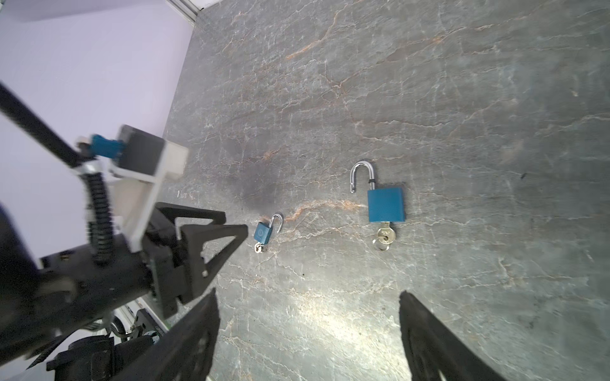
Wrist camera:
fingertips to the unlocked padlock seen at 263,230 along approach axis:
203 mm
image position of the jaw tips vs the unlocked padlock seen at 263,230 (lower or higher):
lower
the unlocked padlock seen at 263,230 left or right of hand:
left
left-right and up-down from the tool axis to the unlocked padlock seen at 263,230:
left 66 mm, then down 122 mm
